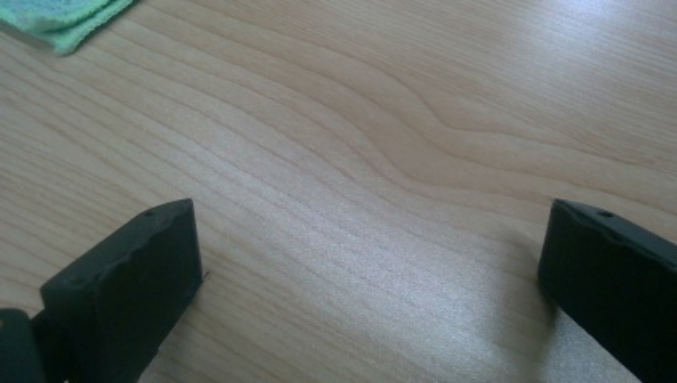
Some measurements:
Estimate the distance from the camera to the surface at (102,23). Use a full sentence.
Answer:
The camera is separated from the surface at (102,23) by 14.3 cm.
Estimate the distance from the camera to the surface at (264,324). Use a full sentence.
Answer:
The camera is separated from the surface at (264,324) by 9.2 cm.
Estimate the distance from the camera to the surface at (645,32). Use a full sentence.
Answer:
The camera is separated from the surface at (645,32) by 13.9 cm.
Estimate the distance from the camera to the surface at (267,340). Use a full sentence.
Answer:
The camera is separated from the surface at (267,340) by 9.0 cm.
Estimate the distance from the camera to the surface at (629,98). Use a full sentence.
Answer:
The camera is separated from the surface at (629,98) by 12.4 cm.
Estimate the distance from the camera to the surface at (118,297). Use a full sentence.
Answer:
The camera is separated from the surface at (118,297) by 5.8 cm.
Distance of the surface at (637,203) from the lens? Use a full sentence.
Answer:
The picture puts the surface at (637,203) at a depth of 10.6 cm.
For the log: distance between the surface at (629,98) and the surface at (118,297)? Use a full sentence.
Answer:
The surface at (118,297) lies at a distance from the surface at (629,98) of about 16.5 cm.
